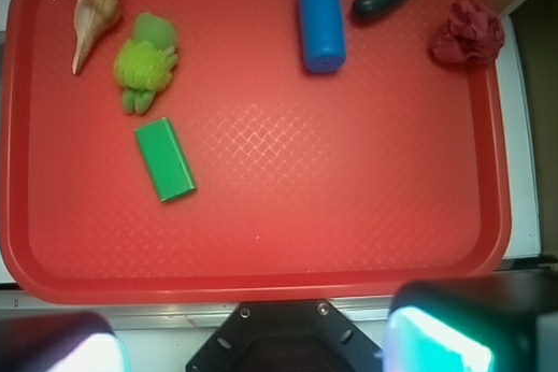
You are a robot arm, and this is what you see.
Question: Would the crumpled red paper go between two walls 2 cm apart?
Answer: no

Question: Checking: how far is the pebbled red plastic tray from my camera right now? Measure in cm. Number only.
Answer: 28.7

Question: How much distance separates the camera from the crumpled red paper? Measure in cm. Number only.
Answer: 26.4

